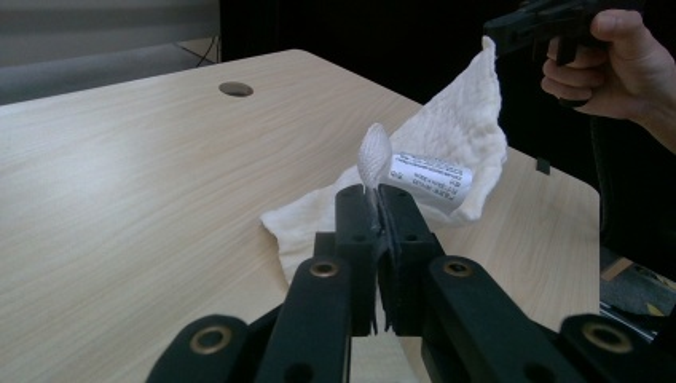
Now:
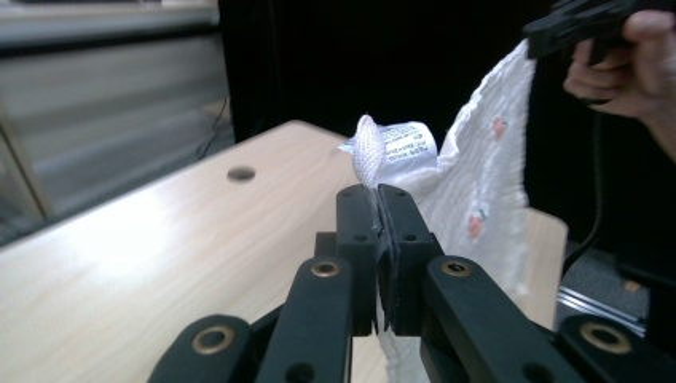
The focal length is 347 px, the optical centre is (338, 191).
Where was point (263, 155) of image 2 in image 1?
[262, 76]
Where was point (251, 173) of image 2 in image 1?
[246, 90]
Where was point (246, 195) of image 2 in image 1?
[241, 111]
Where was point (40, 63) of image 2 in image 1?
out of view
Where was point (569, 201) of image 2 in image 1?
hidden
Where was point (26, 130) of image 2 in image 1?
out of view
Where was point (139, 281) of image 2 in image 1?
[97, 186]
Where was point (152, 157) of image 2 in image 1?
hidden
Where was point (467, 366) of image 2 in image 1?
on the gripper
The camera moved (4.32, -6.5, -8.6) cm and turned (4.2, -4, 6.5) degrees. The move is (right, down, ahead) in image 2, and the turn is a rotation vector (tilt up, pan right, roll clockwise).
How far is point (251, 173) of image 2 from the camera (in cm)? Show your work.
Same point in image 1: (246, 90)
Lens distortion: small
Without the rotation = (246, 90) rotated by (-4.2, 4, -6.5) degrees = (264, 128)
Disparity in y = 128 − 173 = -45 px
Pixels from centre = 128 − 191 = -63 px
Depth = (focal length × move down − pixels from centre × move ahead) ÷ disparity = (347 × (-6.5) − (-63) × (-8.6)) ÷ (-45) = (-2255.5 − 541.8) ÷ (-45) = -2797.3 ÷ (-45) = 62.2 cm
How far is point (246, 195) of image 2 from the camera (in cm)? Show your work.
Same point in image 1: (241, 111)
Lens distortion: small
Without the rotation = (241, 111) rotated by (-4.2, 4, -6.5) degrees = (261, 148)
Disparity in y = 148 − 195 = -47 px
Pixels from centre = 148 − 191 = -43 px
Depth = (focal length × move down − pixels from centre × move ahead) ÷ disparity = (347 × (-6.5) − (-43) × (-8.6)) ÷ (-47) = (-2255.5 − 369.8) ÷ (-47) = -2625.3 ÷ (-47) = 55.9 cm
